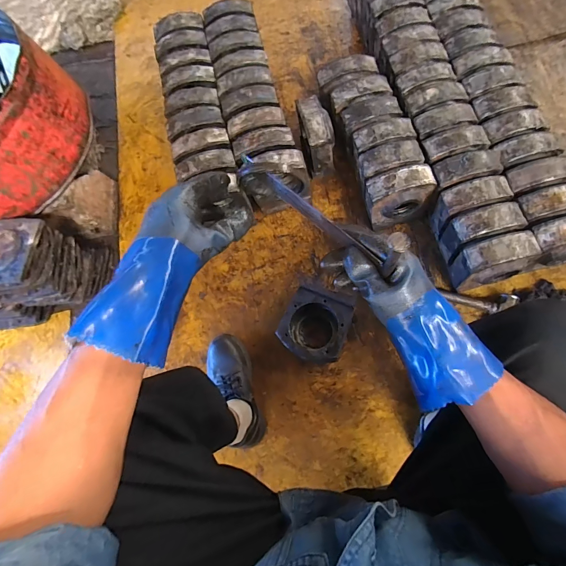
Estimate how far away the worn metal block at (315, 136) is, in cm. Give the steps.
Opposite edges: (311, 95), (324, 174)
True span ≈ 24.0 cm
Span in pixels = √((324 − 311)² + (174 − 95)²) = 80 px
Focal length ≈ 320 px
Depth = focal length × true span / span in pixels = 320 × 24.0 / 80 = 96.0 cm
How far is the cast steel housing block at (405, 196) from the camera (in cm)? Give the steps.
Opposite edges: (365, 207), (436, 183)
True span ≈ 20.0 cm
Span in pixels = √((436 − 365)² + (207 − 183)²) = 75 px
Depth = focal length × true span / span in pixels = 320 × 20.0 / 75 = 85.3 cm
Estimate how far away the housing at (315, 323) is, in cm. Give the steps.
Opposite edges: (327, 289), (303, 361)
True span ≈ 19.4 cm
Span in pixels = √((327 − 303)² + (361 − 289)²) = 76 px
Depth = focal length × true span / span in pixels = 320 × 19.4 / 76 = 81.7 cm
